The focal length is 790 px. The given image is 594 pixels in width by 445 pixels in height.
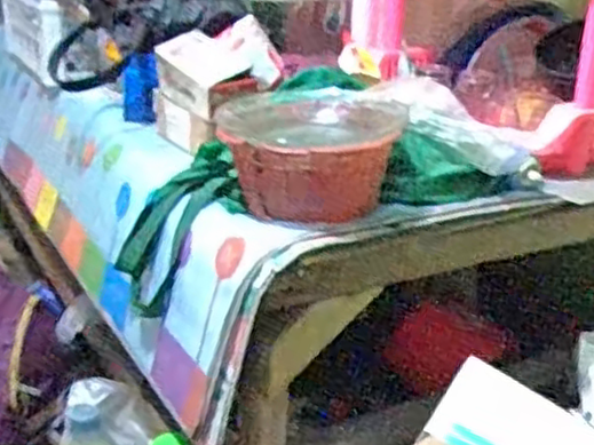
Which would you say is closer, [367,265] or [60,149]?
[367,265]

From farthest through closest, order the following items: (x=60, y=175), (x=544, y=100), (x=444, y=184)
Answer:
(x=60, y=175), (x=544, y=100), (x=444, y=184)

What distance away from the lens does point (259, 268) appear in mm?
794

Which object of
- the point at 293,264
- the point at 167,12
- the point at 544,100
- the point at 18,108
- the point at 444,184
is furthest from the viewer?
the point at 18,108

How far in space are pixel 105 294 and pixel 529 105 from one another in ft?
2.013

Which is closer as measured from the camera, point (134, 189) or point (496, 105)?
point (134, 189)

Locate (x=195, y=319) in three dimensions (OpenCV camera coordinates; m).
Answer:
(-0.110, 0.106, 0.865)

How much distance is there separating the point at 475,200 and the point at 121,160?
1.619ft

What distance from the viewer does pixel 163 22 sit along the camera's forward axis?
115.9 centimetres

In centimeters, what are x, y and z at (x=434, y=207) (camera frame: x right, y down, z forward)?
(15.4, -1.7, 87.7)

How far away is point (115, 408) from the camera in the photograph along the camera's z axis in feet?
3.760

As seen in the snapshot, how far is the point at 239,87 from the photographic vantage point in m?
1.031

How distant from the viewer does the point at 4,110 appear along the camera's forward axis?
1.587m

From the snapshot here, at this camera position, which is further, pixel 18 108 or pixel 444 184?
pixel 18 108

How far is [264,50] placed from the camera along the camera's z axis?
110.9 cm

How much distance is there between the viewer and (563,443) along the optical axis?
0.784 metres

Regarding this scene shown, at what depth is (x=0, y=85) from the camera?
1696 millimetres

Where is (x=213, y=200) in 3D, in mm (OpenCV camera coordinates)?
(-95, -25, 908)

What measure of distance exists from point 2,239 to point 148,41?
1099 millimetres

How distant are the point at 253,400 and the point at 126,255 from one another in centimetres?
25.1

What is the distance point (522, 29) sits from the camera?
1145 millimetres

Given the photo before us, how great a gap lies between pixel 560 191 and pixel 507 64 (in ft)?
0.936

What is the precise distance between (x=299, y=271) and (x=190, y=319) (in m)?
0.155
